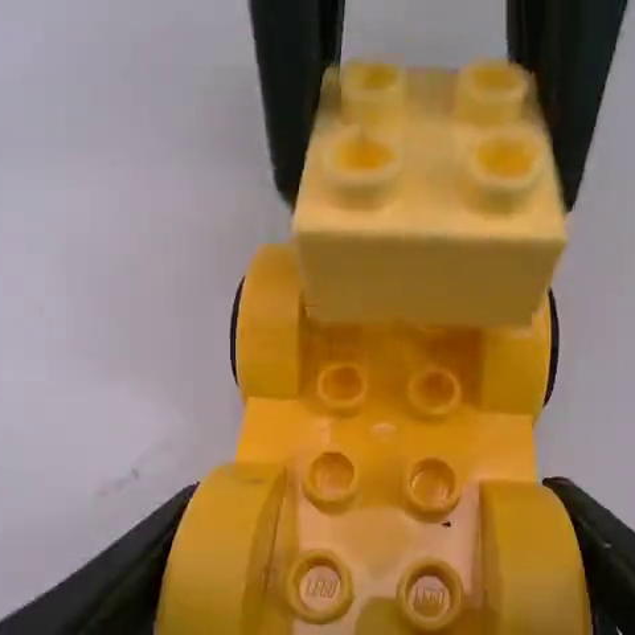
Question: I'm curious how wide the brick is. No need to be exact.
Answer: About 32 mm.

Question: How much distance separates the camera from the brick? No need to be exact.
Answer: Maybe 66 mm.

